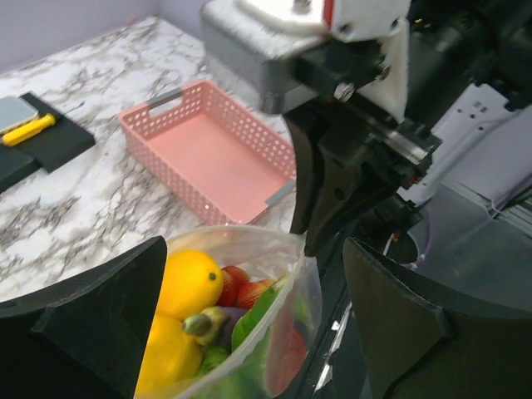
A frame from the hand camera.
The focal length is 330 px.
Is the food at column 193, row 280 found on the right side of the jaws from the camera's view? no
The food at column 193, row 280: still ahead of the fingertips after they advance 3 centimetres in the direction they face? yes
